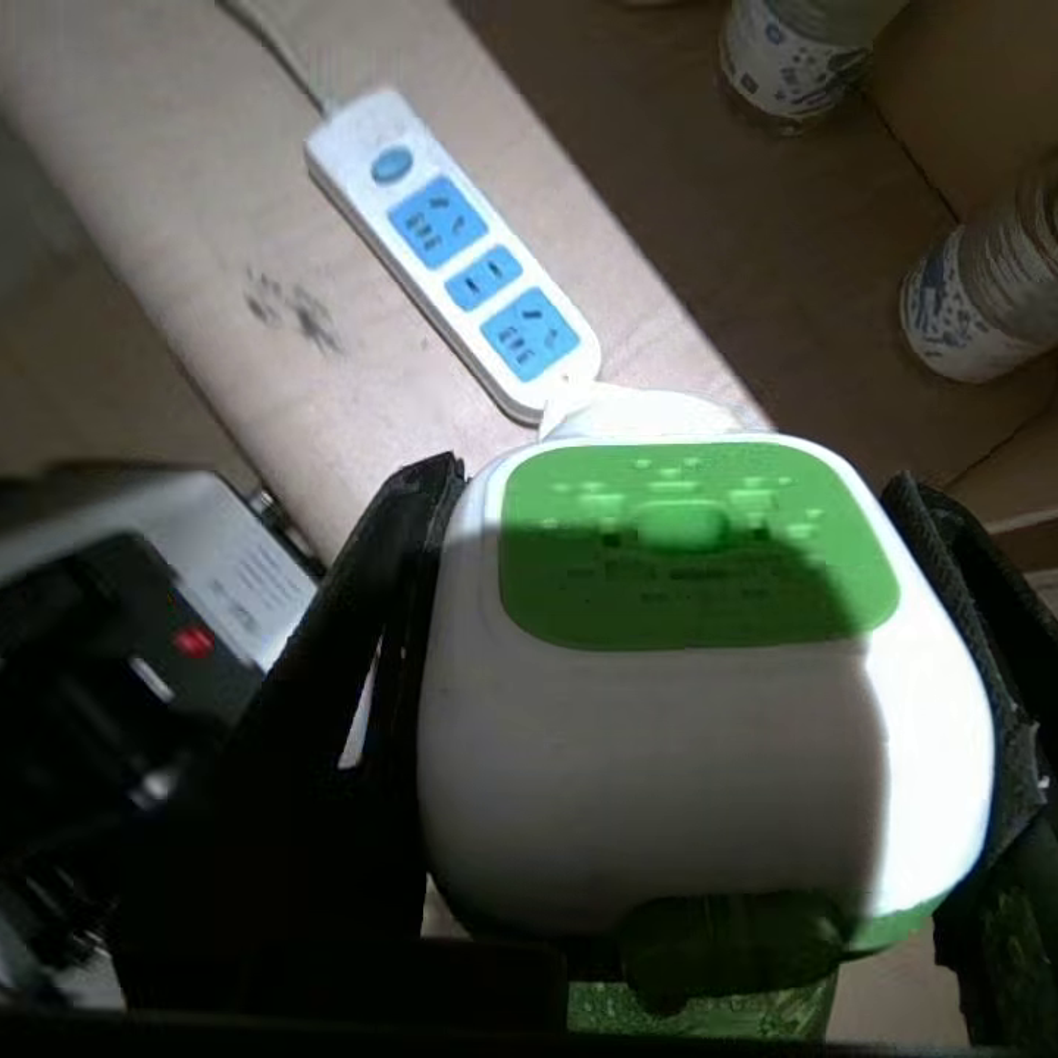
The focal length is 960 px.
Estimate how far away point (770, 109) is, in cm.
47.1
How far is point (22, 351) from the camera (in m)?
1.123
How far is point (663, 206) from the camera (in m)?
0.496
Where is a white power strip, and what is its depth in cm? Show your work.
Location: (444, 240)
Edges: (407, 291), (499, 215)
Size in the image = sqrt((499 - 407)^2 + (291 - 215)^2) = 119 px
Physical size ≈ 5.9 cm
Distance from the camera = focal length * physical size / size in the image = 960 * 5.9 / 119 = 47.6 cm
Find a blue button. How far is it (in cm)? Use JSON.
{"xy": [391, 166], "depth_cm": 46.4}
